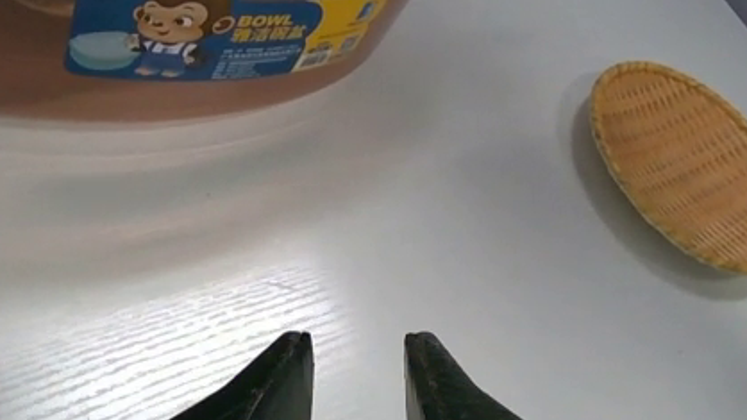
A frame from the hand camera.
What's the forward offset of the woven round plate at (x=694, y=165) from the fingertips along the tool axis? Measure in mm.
about 291 mm
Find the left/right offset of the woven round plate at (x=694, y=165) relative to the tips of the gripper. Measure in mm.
232 mm to the right
